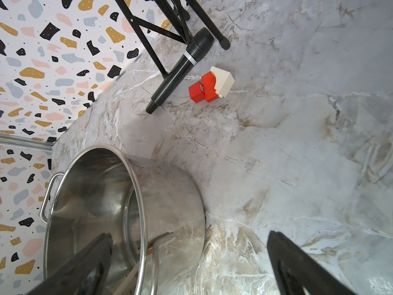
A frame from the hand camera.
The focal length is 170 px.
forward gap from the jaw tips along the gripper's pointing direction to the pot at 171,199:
12.6 cm
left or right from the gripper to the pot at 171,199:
left
